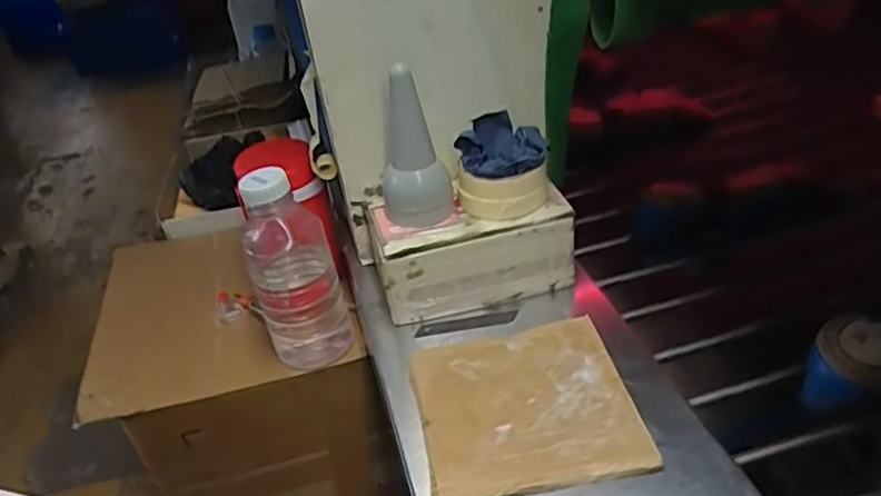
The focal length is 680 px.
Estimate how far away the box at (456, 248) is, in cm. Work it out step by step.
Endpoints: (374, 264), (574, 244)
Physical span: about 20.8 cm
Span in the image = sqrt((574 - 374)^2 + (264 - 244)^2) = 201 px
Distance from the camera = focal length * physical span / span in the image = 680 * 20.8 / 201 = 70.4 cm
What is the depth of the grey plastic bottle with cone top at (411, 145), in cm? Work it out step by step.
Endpoints: (400, 63), (423, 227)
Physical span: about 15.7 cm
Span in the image = sqrt((423 - 400)^2 + (227 - 63)^2) = 166 px
Distance from the camera = focal length * physical span / span in the image = 680 * 15.7 / 166 = 64.3 cm
